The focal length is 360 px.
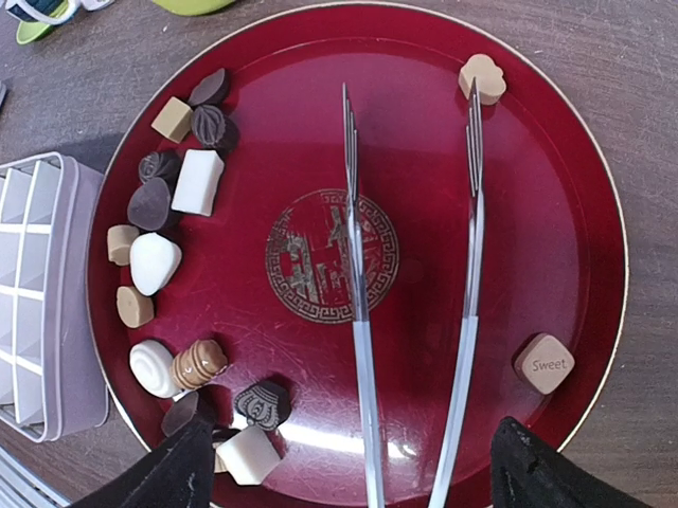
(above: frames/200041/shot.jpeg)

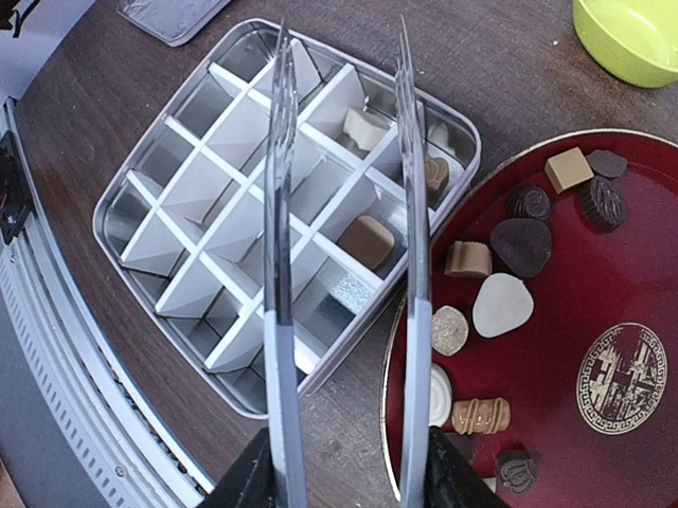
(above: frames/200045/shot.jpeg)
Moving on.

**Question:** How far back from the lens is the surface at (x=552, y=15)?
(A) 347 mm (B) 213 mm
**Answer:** B

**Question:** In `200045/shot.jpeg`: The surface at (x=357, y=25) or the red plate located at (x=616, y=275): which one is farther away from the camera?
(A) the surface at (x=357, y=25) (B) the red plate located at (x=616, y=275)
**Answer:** A

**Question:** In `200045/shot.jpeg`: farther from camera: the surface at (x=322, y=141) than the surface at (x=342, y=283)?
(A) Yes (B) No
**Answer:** B

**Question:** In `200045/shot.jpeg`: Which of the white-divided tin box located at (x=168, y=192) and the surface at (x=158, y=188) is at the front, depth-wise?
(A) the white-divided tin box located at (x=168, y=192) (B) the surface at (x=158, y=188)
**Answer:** A

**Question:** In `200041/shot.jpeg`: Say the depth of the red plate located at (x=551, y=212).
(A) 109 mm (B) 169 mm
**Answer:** B

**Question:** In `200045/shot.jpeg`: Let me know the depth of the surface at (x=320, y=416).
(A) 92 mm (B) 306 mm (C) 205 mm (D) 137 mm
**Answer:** C

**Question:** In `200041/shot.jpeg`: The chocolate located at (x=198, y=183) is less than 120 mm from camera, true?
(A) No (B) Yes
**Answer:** A

